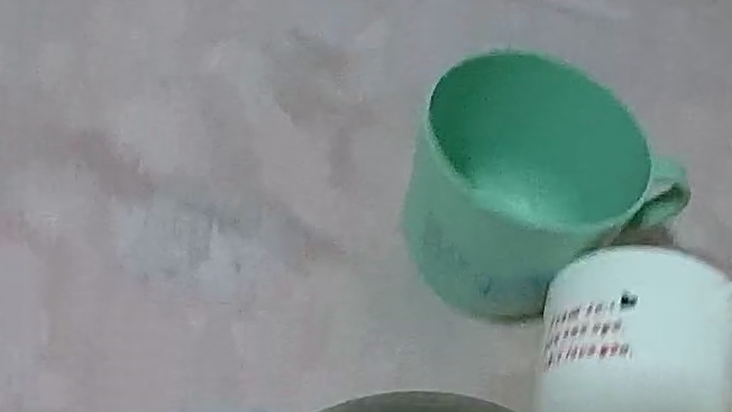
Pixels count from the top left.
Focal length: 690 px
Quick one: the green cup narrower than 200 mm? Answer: yes
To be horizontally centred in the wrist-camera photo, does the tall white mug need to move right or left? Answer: left
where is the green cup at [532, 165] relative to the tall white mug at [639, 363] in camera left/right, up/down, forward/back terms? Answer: left 22 mm / up 82 mm / forward 85 mm
